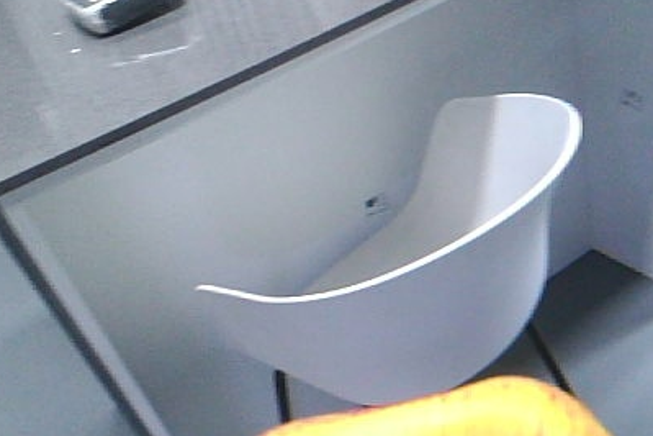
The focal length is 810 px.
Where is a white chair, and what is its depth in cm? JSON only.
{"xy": [418, 276], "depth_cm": 90.1}
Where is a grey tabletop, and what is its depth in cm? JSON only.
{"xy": [254, 64], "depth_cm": 95.9}
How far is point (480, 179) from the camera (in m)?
1.358
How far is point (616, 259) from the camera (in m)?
2.053
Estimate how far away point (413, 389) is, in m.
1.113
